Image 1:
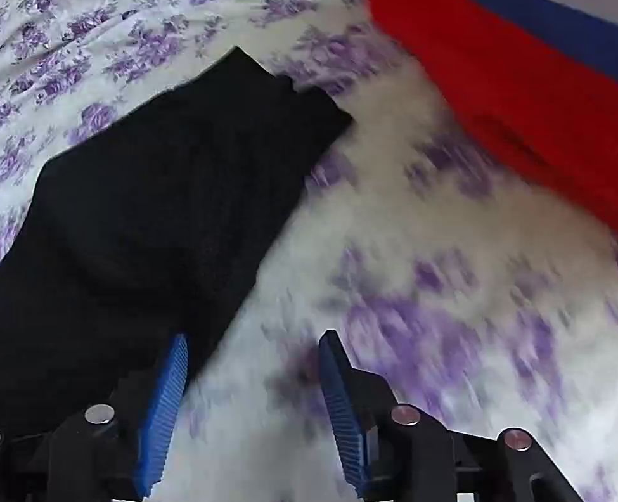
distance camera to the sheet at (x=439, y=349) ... 4.7 inches
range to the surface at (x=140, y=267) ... 5.3 inches
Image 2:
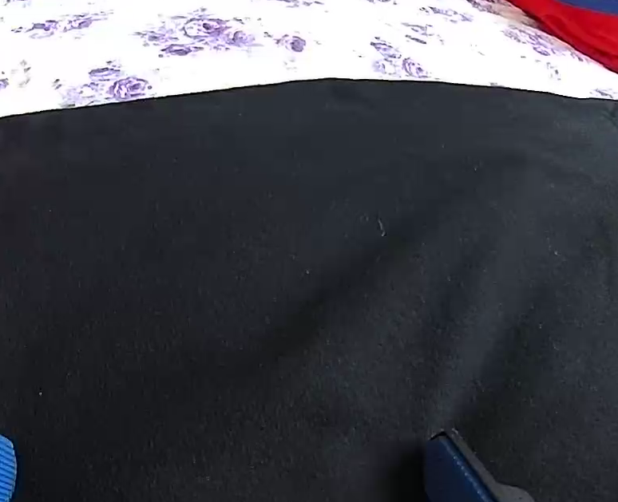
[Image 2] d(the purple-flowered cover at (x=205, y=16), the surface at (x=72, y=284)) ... 9.0 inches
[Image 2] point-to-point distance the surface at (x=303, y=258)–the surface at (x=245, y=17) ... 8.5 inches
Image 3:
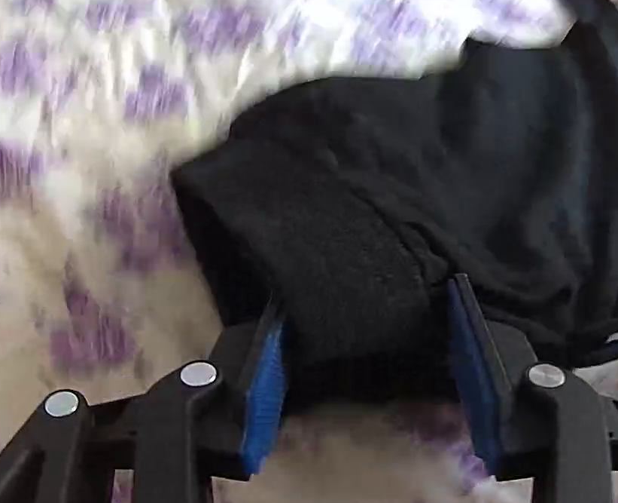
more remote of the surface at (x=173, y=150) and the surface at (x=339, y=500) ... the surface at (x=173, y=150)
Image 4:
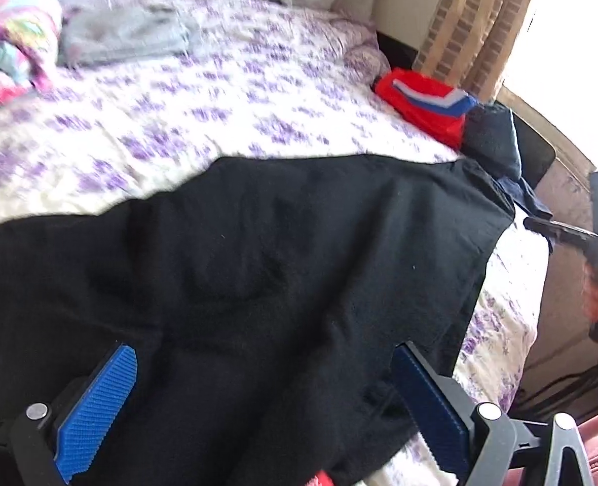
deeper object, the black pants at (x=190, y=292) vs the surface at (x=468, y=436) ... the black pants at (x=190, y=292)
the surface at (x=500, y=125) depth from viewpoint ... 22.5 inches
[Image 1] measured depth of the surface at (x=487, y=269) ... 5.0 inches
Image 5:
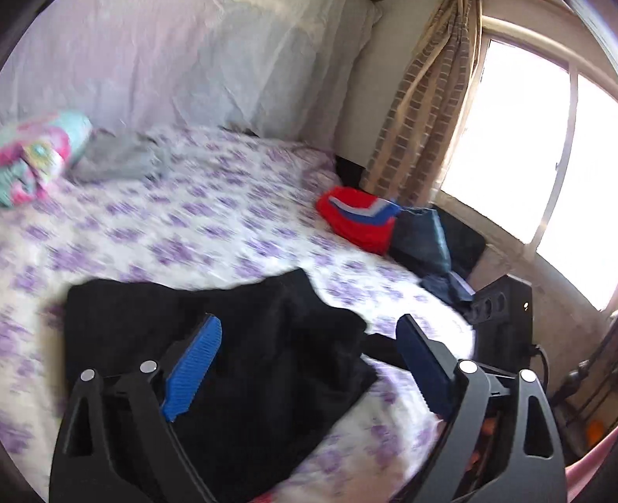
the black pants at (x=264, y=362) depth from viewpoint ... 8.0 inches
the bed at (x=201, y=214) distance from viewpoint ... 16.7 inches
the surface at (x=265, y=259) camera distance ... 15.1 inches
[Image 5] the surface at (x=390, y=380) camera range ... 9.5 inches
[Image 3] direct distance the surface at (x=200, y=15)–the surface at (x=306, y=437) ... 11.2 inches
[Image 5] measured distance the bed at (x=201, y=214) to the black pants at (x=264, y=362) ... 12.9 inches
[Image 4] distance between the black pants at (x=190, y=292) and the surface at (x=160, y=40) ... 19.9 inches
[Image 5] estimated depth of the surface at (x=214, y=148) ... 26.4 inches
